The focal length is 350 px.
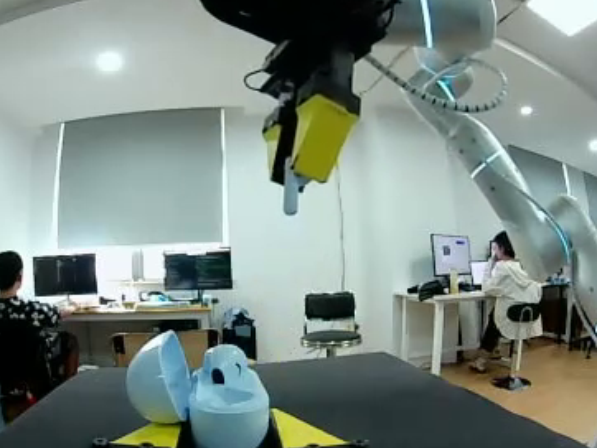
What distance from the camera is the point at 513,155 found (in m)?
3.671

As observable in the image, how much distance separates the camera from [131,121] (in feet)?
9.271

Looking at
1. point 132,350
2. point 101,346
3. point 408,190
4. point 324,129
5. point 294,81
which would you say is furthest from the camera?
point 408,190

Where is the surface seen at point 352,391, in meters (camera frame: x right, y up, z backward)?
(0.094, -0.258, -0.502)

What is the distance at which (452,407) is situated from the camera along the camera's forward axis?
0.402m

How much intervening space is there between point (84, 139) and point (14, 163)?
70.3 cm

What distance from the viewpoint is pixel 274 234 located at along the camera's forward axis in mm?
2976

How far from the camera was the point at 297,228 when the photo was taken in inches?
119.62

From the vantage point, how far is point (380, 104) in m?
3.181

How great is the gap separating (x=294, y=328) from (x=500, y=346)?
6.870 ft

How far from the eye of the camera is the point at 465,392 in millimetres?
449

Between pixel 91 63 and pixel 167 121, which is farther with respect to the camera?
pixel 167 121

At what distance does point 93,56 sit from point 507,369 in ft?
13.290

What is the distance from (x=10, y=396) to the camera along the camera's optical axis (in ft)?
4.241

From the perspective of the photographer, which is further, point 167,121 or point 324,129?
point 167,121

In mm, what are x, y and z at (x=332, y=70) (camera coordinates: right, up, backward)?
(21, 81, -170)

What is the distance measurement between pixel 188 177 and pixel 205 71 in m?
0.933

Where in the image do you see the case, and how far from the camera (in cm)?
(226,415), 8.8 cm
